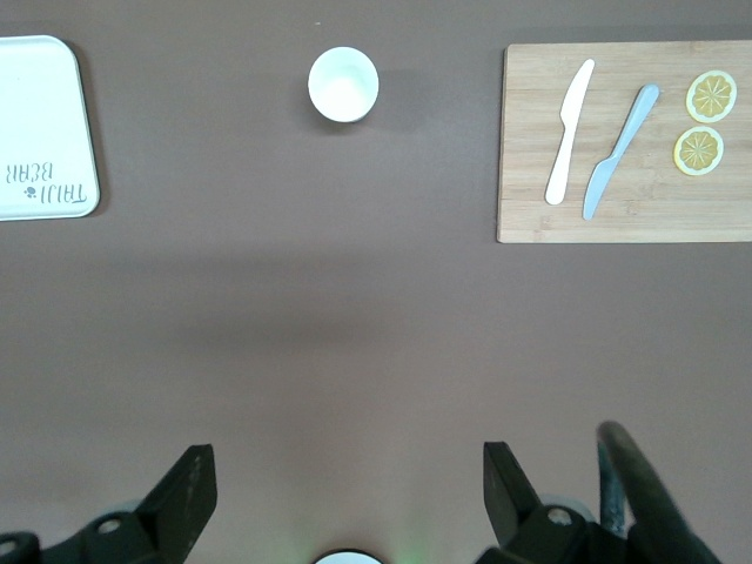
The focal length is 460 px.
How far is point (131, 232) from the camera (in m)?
0.608
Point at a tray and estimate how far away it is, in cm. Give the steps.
Location: (41, 129)
Edge pixels: (50, 37), (50, 219)
Size in pixels = 219 - 37 = 182 px
Physical size: about 22.6 cm
Distance from the camera = focal length * physical size / size in pixels = 460 * 22.6 / 182 = 57.1 cm
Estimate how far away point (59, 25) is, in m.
0.559
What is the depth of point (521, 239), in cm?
58.6
